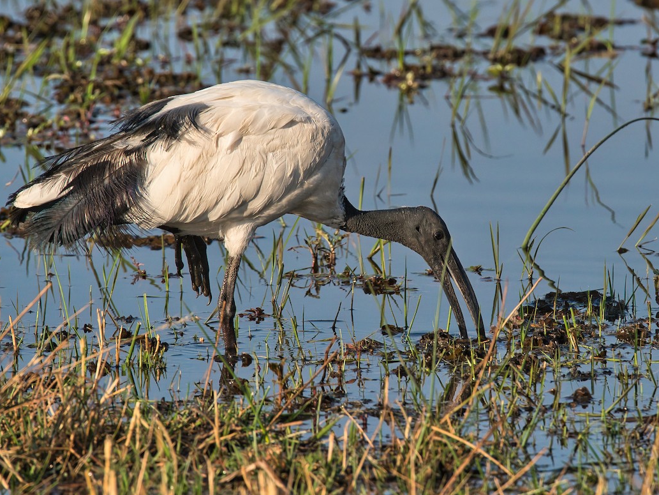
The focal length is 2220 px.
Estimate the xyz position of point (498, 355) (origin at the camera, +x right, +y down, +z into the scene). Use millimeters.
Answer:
(815, 520, 10691)

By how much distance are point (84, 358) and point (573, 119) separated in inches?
420

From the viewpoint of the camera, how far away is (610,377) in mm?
9903

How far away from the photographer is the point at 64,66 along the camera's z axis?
19.5 meters

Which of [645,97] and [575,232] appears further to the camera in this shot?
[645,97]

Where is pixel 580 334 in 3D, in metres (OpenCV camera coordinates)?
(1.22, 0.42, 10.79)

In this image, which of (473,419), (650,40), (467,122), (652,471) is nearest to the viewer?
(652,471)

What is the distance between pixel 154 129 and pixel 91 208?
19.6 inches

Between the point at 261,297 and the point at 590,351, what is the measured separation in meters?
2.65

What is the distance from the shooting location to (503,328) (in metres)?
11.0

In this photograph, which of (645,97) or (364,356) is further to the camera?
(645,97)

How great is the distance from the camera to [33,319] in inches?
453

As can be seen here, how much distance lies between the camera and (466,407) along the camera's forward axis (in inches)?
365

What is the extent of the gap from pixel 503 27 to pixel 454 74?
0.78 m

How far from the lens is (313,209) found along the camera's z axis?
1201cm

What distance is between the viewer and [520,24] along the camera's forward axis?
21.7 m

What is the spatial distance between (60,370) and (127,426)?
0.34m

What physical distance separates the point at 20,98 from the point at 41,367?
409 inches

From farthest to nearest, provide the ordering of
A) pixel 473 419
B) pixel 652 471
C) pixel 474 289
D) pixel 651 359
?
pixel 474 289, pixel 651 359, pixel 473 419, pixel 652 471

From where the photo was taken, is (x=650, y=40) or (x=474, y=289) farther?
(x=650, y=40)

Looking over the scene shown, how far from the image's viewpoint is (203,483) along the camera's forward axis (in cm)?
745

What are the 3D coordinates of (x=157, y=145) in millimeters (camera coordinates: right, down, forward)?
(-844, -499, 10895)

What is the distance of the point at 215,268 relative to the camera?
13568 mm
